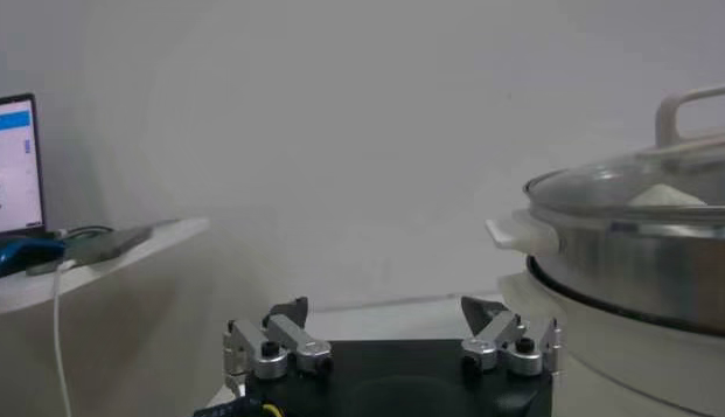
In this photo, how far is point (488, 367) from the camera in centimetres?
15.2

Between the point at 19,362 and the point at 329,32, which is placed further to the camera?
the point at 19,362

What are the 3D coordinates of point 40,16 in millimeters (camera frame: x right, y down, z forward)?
(-610, -362, 731)

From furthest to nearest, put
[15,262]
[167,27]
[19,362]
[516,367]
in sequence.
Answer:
[19,362] > [167,27] > [15,262] > [516,367]

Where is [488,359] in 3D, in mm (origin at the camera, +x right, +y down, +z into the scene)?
(50, 60, 152)

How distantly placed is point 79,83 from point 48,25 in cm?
11.8

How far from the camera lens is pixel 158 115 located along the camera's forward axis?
2.370 ft

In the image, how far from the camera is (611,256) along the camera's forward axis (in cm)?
24.7

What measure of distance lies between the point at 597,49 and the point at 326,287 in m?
0.590

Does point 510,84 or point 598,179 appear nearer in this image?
point 598,179

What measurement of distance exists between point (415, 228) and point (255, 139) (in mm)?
328

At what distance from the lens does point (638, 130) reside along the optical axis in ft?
1.933

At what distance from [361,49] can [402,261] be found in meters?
0.366

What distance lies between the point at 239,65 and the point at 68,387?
826 millimetres

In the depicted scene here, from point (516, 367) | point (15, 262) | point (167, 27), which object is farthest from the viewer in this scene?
point (167, 27)

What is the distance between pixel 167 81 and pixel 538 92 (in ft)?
2.117

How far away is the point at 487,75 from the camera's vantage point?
2.013 ft

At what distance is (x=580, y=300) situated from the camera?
274mm

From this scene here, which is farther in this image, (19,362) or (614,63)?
(19,362)

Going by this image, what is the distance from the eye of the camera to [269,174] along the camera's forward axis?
704mm

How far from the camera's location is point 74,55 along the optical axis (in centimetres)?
73.3

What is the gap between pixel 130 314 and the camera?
31.71 inches

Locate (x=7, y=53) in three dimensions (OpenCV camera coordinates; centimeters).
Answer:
(-69.4, -30.3, 75.4)
